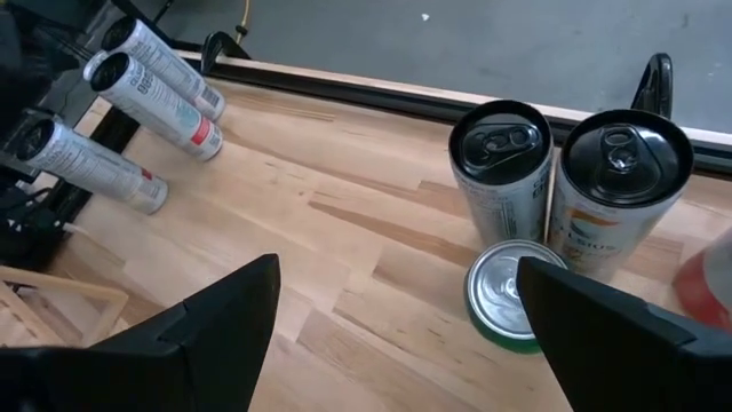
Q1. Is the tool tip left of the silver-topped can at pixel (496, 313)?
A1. Yes.

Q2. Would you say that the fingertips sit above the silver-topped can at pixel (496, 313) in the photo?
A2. Yes.

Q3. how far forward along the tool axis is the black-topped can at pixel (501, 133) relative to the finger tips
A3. 111 mm.

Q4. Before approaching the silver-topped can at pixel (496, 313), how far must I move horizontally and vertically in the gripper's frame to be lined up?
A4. Right 54 mm, then down 65 mm.

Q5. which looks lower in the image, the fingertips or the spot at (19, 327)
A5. The spot at (19, 327).

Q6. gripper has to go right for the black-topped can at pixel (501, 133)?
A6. Yes.

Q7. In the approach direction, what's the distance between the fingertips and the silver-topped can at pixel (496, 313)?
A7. 66 mm.

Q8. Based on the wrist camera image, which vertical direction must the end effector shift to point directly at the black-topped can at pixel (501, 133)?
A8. Up.

